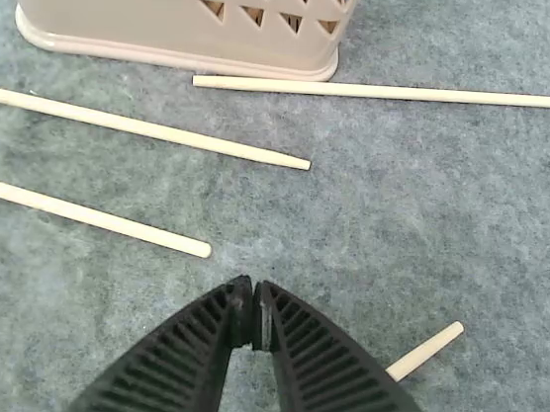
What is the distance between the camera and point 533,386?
0.17 meters

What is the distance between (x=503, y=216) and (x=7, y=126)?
209 mm

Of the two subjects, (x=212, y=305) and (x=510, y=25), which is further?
(x=510, y=25)

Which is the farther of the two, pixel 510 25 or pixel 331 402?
pixel 510 25

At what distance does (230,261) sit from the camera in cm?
16.9

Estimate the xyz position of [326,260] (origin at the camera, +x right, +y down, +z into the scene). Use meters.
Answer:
(0.020, 0.021, 0.175)

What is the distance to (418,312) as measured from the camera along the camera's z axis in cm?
17.3

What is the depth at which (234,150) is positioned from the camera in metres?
0.19

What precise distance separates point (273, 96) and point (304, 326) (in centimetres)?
11.9

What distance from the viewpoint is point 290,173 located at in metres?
0.19

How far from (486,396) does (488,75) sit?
14.7 cm

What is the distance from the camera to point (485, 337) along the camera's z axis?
0.17 m

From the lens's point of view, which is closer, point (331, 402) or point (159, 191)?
point (331, 402)

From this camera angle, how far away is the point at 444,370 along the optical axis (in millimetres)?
166

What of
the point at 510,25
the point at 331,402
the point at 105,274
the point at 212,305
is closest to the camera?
the point at 331,402

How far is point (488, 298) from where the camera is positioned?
0.18 m

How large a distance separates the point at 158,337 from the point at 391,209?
117 mm

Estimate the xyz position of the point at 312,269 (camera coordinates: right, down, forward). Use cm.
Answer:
(1.4, 2.5, 17.4)

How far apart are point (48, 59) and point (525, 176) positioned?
21.5 centimetres

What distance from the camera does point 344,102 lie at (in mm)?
204

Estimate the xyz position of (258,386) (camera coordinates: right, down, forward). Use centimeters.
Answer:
(-0.6, 6.4, 15.8)

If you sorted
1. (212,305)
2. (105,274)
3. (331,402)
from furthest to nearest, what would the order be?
(105,274), (212,305), (331,402)

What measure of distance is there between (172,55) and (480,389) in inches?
7.13
